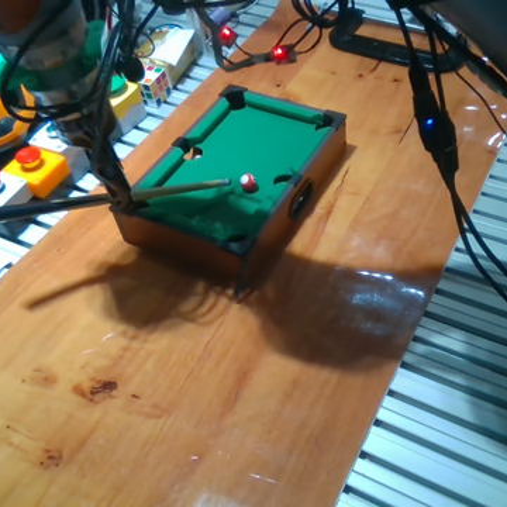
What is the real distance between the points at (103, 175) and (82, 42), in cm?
16.1
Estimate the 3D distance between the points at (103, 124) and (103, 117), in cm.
0.9
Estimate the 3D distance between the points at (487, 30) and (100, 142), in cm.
50.5
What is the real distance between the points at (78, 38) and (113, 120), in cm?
11.9
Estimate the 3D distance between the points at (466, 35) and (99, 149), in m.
0.487
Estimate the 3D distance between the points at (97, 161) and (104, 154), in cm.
1.2
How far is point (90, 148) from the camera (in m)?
0.801
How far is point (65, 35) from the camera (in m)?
0.689
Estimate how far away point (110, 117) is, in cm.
80.2
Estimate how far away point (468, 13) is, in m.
0.496
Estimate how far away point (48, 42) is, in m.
0.682
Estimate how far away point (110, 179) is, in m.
0.812
